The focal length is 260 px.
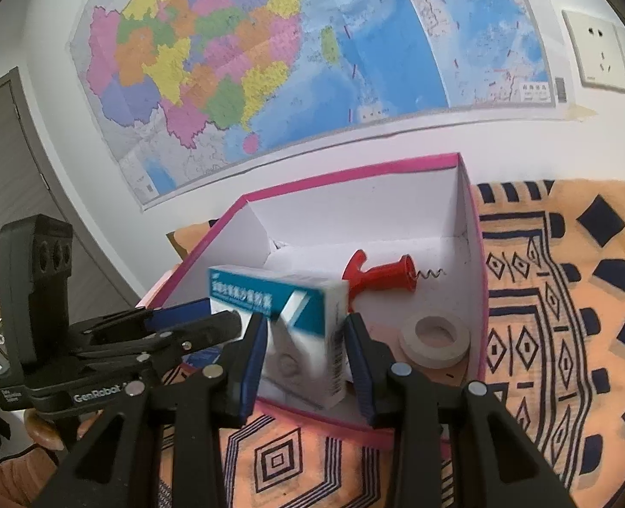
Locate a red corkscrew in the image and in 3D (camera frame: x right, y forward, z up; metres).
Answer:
(378, 272), at (0.067, 0.261, -0.019)

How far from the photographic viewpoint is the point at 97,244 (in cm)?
105.3

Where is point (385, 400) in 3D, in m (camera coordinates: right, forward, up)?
(0.022, 0.068, -0.044)

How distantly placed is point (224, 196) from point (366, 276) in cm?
32.0

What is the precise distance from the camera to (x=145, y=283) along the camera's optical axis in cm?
117.9

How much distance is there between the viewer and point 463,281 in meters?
0.229

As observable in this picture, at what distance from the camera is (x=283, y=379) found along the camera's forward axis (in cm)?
12.8

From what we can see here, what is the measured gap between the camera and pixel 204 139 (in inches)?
15.30

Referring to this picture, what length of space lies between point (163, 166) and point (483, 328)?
0.597m

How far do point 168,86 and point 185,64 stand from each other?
2.53 inches

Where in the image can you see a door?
(10,178)

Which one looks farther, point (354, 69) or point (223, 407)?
point (354, 69)

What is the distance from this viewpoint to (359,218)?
1.030 feet

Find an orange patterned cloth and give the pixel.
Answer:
[550, 328]

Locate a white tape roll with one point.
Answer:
(436, 338)

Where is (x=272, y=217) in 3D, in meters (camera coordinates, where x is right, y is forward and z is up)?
(-0.057, 0.371, 0.053)

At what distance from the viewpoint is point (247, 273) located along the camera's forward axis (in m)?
0.155

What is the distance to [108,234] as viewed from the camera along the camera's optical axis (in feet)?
3.346

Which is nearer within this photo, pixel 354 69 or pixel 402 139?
pixel 354 69

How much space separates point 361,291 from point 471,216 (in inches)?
5.50

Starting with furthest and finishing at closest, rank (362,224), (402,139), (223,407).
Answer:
(362,224), (402,139), (223,407)

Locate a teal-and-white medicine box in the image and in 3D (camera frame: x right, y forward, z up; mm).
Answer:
(301, 328), at (-5, 121, -35)

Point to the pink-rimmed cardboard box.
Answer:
(473,250)
